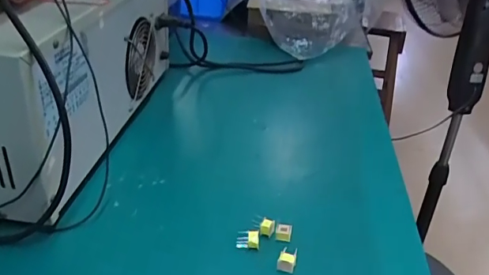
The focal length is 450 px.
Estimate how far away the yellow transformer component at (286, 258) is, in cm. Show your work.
Edge pixels: (286, 247), (282, 271)
Physical size: about 2.4 cm
Apparent size = sqrt((286 - 282)^2 + (271 - 247)^2) = 24 px
Depth = focal length * physical size / apparent size = 450 * 2.4 / 24 = 45.0 cm
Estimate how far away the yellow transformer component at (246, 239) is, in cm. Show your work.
Edge pixels: (236, 239), (259, 239)
Physical size: about 2.3 cm
Apparent size = 259 - 236 = 23 px
Depth = focal length * physical size / apparent size = 450 * 2.3 / 23 = 45.0 cm
